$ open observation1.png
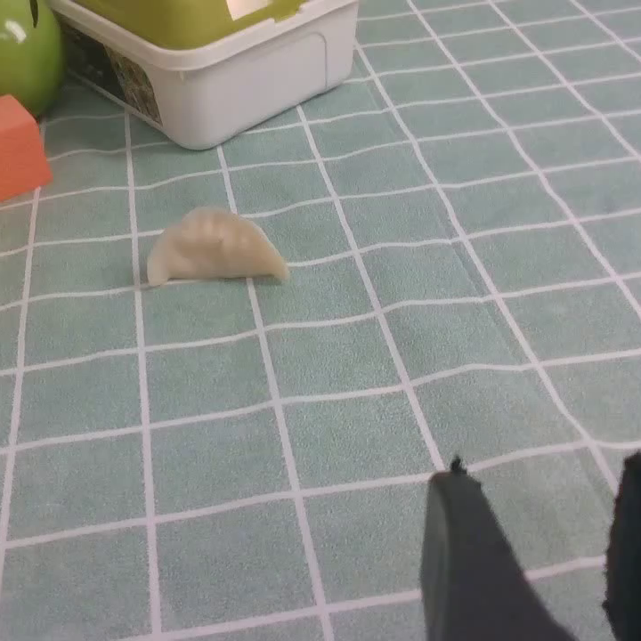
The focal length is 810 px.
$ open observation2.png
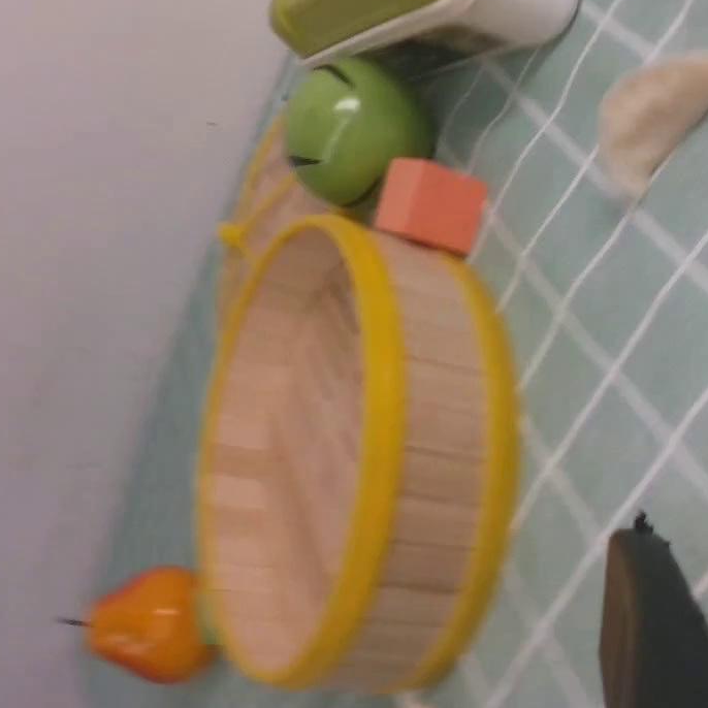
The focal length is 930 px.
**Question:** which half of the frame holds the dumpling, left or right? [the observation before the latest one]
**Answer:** Left

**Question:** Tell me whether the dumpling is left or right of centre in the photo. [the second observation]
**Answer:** Right

